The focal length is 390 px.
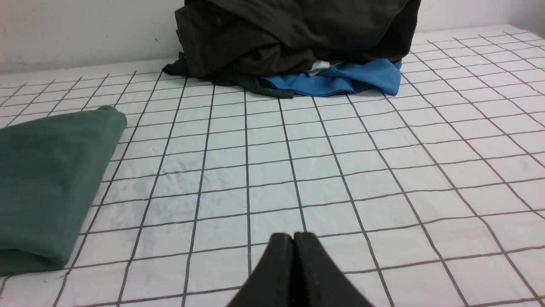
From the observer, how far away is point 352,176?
40.2 cm

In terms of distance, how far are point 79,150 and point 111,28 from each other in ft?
1.35

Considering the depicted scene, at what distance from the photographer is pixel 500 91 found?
54.3 centimetres

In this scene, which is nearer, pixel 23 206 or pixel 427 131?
pixel 23 206

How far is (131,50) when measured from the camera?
757 millimetres

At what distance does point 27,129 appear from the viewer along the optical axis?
1.436ft

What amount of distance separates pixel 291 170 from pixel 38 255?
245mm

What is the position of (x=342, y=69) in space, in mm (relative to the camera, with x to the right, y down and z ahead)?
(93, -137, 582)

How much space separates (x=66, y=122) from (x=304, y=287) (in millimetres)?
448

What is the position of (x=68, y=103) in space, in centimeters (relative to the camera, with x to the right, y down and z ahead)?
(-33.9, -9.1, 61.9)

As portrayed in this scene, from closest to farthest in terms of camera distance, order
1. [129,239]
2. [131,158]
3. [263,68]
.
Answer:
1. [129,239]
2. [131,158]
3. [263,68]

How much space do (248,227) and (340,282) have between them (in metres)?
0.27

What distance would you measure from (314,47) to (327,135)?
0.20 m

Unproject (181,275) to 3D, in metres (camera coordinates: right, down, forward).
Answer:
(-0.079, 0.092, 0.310)

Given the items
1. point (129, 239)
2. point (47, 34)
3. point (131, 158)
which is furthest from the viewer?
point (47, 34)

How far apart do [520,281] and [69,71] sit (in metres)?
0.79

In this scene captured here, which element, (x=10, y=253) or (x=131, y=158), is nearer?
(x=10, y=253)

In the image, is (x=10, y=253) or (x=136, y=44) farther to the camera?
(x=136, y=44)

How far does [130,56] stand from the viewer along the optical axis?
764mm

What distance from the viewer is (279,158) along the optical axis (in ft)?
1.45

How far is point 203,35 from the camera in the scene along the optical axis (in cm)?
61.6

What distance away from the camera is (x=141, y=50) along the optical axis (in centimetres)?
75.9

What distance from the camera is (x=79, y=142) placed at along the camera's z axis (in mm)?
424
